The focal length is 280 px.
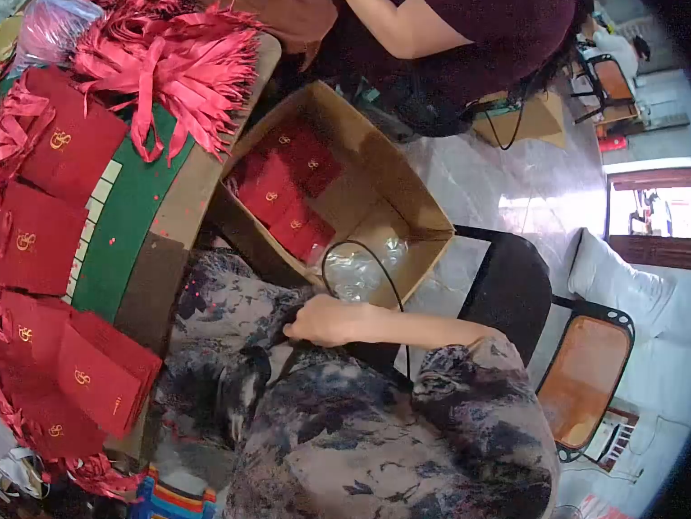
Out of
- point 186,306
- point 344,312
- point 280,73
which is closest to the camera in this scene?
point 344,312

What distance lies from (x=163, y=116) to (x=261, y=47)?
0.183 meters

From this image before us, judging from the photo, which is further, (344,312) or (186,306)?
(186,306)

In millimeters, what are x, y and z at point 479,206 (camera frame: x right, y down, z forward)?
(594, -223, 1107)

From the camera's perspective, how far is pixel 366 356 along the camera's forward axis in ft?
1.890

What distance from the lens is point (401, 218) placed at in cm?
93.2

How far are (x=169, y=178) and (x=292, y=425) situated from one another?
13.58 inches

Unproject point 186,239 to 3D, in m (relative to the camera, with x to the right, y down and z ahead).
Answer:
(-0.204, -0.026, 0.318)

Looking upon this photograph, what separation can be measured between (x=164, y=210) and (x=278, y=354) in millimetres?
299

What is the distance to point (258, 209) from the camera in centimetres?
74.6

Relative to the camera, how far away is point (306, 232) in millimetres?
834

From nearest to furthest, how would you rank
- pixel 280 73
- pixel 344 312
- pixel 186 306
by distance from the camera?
pixel 344 312 → pixel 186 306 → pixel 280 73

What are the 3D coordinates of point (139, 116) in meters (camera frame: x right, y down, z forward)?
(-0.261, -0.191, 0.253)

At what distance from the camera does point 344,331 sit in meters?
0.343

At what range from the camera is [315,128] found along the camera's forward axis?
2.513 ft

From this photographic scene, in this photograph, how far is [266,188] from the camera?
741mm

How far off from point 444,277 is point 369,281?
371mm

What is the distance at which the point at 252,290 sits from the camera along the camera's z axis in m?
0.466

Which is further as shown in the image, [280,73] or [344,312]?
[280,73]

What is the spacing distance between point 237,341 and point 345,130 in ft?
2.207

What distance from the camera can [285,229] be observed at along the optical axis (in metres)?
0.790

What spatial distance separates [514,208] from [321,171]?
1.002 m
